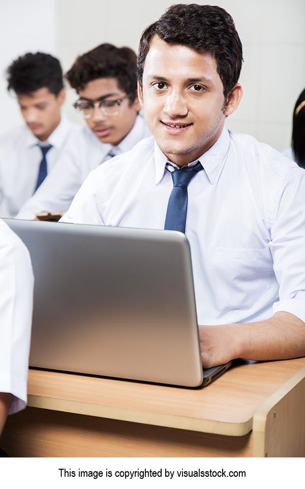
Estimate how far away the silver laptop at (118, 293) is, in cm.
157.5
